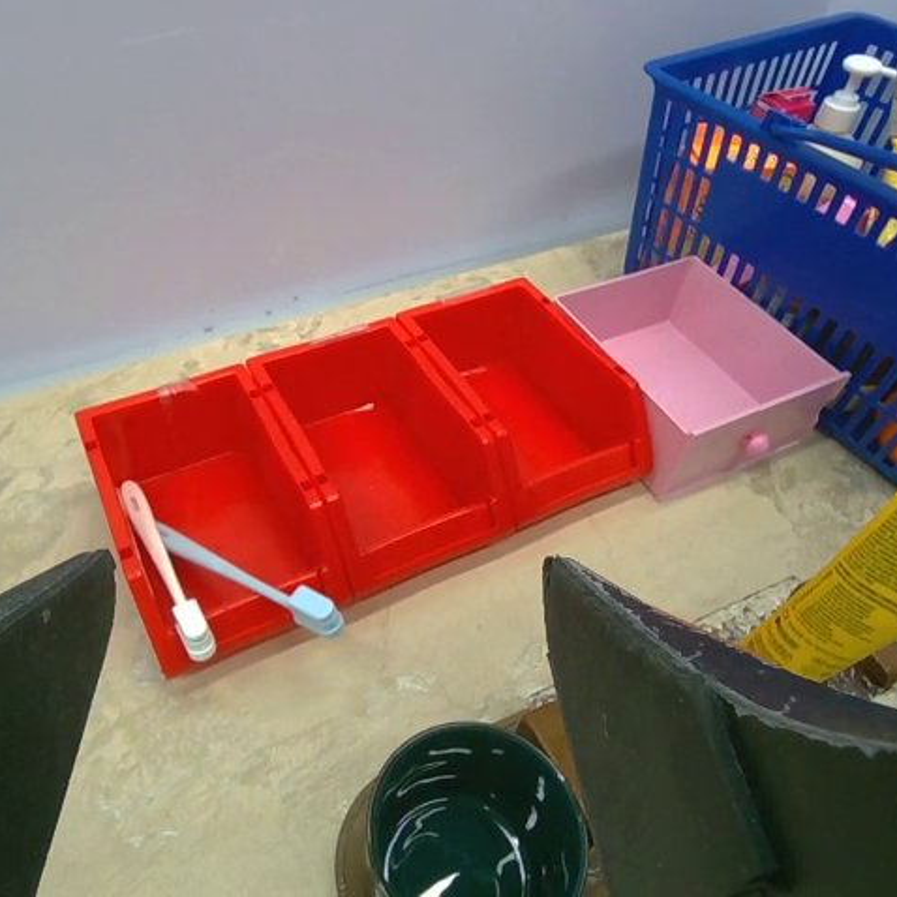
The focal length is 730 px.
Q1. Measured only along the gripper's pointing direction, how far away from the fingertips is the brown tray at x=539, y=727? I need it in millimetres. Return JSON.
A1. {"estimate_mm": 44}

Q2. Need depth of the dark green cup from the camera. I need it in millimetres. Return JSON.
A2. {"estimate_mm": 350}

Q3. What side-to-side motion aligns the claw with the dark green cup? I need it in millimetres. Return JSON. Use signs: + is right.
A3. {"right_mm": 60}

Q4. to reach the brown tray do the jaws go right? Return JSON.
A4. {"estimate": true}

